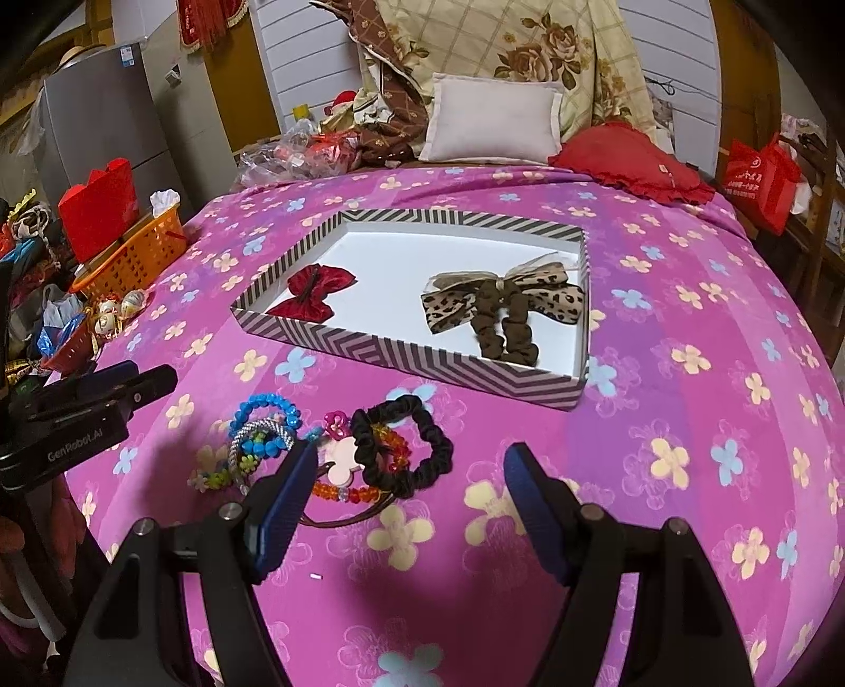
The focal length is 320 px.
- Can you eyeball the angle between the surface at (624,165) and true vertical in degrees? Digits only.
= 57
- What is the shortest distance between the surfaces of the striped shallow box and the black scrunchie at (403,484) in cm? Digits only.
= 2.0
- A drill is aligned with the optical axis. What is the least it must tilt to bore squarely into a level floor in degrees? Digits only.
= 45
